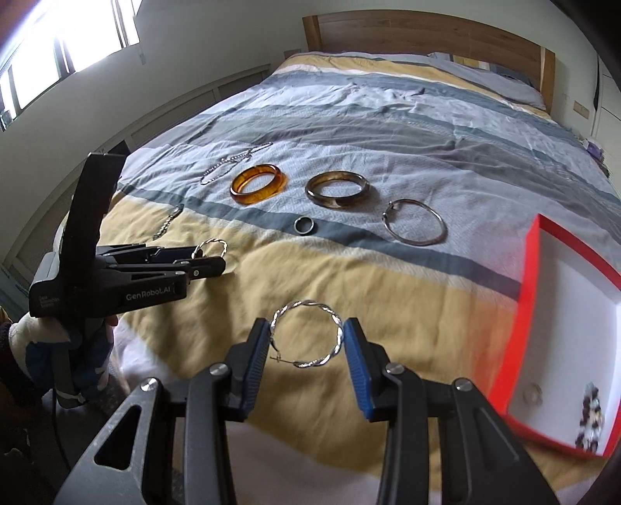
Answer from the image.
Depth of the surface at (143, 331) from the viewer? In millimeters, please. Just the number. 191
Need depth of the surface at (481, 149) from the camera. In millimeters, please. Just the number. 318
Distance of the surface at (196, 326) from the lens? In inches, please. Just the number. 7.1
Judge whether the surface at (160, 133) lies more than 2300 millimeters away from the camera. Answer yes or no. No.
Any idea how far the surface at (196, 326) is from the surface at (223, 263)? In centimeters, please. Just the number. 6.4
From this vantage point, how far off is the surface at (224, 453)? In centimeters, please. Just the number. 4.5
